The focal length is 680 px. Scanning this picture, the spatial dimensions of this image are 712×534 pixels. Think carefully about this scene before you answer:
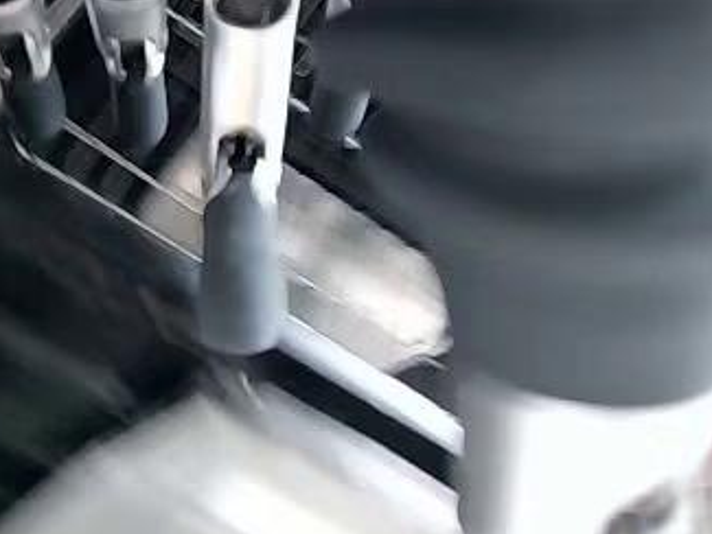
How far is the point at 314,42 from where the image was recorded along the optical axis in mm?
70

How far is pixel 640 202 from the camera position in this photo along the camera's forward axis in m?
0.063

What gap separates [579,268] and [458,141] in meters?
0.016

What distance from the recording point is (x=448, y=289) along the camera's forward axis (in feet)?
0.248

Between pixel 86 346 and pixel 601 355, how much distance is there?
0.113 m

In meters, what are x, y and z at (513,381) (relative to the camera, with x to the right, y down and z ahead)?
(0.017, 0.013, 0.079)

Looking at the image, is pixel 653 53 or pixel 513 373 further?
pixel 513 373

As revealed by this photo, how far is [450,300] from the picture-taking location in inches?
3.02

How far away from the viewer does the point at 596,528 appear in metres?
0.103

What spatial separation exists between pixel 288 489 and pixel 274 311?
50mm

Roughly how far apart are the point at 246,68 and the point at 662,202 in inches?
3.11

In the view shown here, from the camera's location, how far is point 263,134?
0.127 meters

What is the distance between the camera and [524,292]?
0.070m

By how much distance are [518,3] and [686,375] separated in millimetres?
43

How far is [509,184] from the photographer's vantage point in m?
0.064

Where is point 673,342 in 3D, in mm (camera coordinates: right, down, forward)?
(31, 8, 73)

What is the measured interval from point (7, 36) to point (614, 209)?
11.7 cm

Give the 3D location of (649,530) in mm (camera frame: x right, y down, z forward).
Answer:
(43, 39, 109)

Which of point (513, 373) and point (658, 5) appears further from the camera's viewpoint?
point (513, 373)

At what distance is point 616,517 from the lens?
10.2 centimetres
